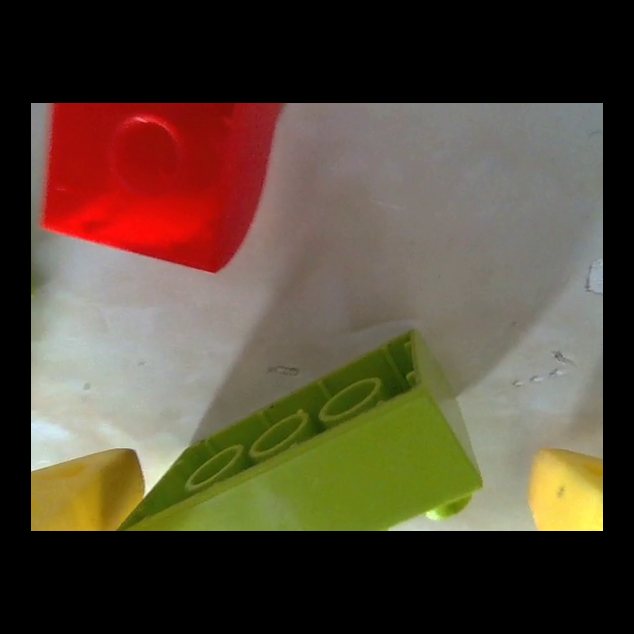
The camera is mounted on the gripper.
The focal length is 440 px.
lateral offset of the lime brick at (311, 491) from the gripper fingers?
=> 0.5 centimetres to the left.
